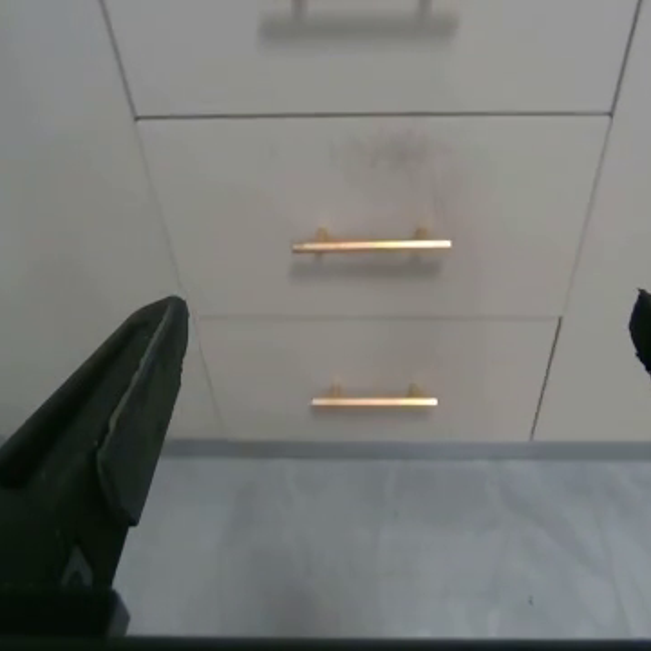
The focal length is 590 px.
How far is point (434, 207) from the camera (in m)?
0.559
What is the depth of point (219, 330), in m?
0.680
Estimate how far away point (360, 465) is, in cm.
83.6
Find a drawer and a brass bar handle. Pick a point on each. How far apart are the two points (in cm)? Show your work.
Drawer: at (349, 55), depth: about 46.0 cm
Brass bar handle: at (415, 398), depth: about 74.5 cm
Difference across the image: about 31.3 cm
Depth difference = 74.5 - 46.0 = 28.5 cm
Total distance = sqrt(difference across the image^2 + depth difference^2) = sqrt(31.3^2 + 28.5^2) = 42.3 cm
